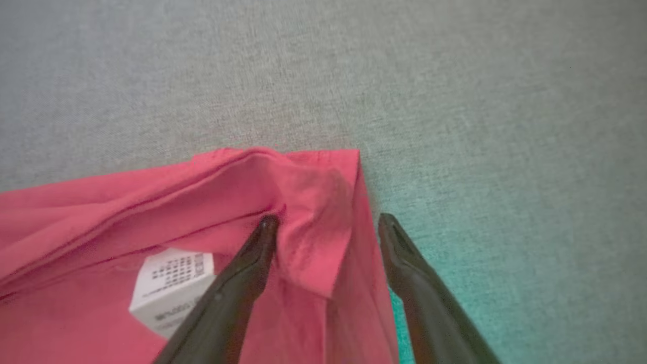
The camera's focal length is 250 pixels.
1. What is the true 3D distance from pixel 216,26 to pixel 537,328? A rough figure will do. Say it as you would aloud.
twenty-one centimetres
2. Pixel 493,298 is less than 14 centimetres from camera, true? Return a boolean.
true
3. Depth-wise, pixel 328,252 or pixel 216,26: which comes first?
pixel 328,252
